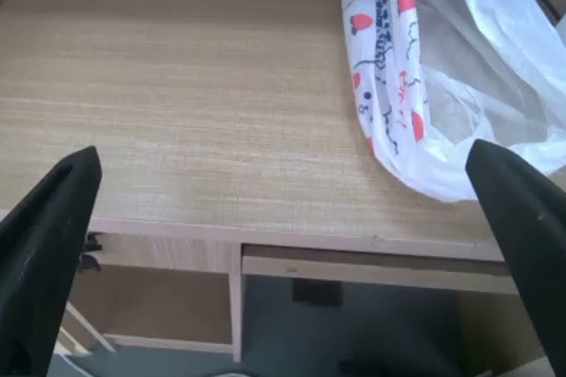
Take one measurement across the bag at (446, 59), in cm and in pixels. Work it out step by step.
Actual span ≈ 21.6 cm
Edges: (359, 112), (538, 6)
Span in pixels = sqrt((538 - 359)^2 + (112 - 6)^2) = 208 px
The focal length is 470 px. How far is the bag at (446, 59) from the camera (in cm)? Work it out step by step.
Distance from the camera = focal length * actual span / span in pixels = 470 * 21.6 / 208 = 48.8 cm
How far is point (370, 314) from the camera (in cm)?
109.6
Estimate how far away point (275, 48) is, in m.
0.55
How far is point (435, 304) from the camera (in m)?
1.11
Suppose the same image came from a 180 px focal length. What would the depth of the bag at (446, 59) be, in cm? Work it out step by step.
Distance from the camera = focal length * actual span / span in pixels = 180 * 21.6 / 208 = 18.7 cm
